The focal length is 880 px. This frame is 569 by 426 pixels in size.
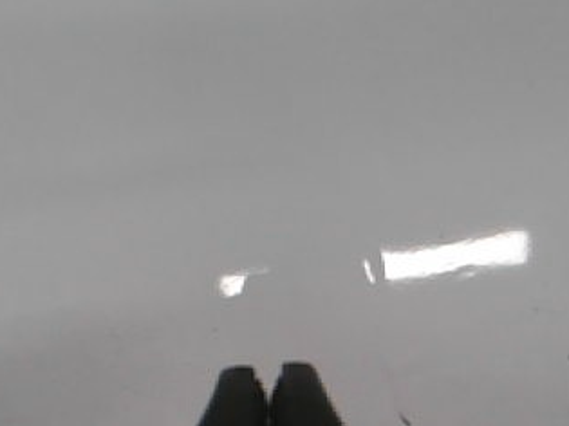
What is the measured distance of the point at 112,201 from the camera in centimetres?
18.3

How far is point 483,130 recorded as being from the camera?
179mm

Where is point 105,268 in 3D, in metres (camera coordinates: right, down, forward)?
(-0.037, 0.011, 0.183)

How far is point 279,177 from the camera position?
181mm

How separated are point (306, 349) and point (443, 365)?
1.09 inches

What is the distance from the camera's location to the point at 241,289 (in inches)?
7.13

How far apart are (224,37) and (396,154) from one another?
43 mm

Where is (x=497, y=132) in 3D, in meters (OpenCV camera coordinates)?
(0.043, -0.016, 0.179)

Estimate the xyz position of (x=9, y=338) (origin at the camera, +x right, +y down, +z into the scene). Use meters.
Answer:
(-0.057, 0.026, 0.183)

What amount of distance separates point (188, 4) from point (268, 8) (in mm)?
16

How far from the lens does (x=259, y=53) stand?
0.181 metres

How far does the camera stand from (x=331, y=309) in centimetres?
18.0

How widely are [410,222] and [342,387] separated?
0.036 metres

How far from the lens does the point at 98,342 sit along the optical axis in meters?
0.183

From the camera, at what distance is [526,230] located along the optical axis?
17.8 cm

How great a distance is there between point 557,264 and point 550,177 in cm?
1.7

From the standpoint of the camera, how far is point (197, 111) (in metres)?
0.182

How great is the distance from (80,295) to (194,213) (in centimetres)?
2.9
